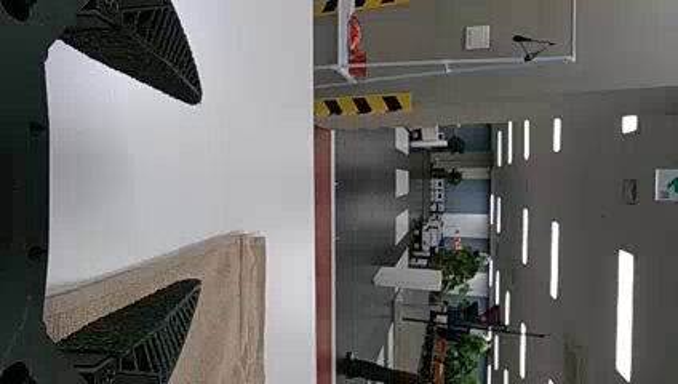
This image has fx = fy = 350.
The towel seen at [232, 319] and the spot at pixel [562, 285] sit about 21 ft from each other.
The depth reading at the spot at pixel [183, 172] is 1 ft.
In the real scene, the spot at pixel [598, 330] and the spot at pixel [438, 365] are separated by 26 ft, point to point.
